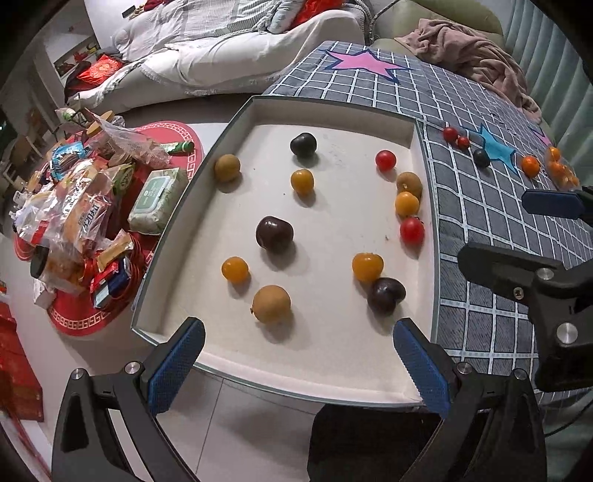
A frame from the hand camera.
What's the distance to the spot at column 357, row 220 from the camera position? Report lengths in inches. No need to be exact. 8
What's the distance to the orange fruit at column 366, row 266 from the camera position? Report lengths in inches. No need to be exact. 6
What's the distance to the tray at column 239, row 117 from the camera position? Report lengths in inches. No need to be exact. 9
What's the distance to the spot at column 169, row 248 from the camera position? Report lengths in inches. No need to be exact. 7
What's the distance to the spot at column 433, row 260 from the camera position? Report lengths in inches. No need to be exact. 6
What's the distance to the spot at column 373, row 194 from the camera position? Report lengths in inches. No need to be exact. 8
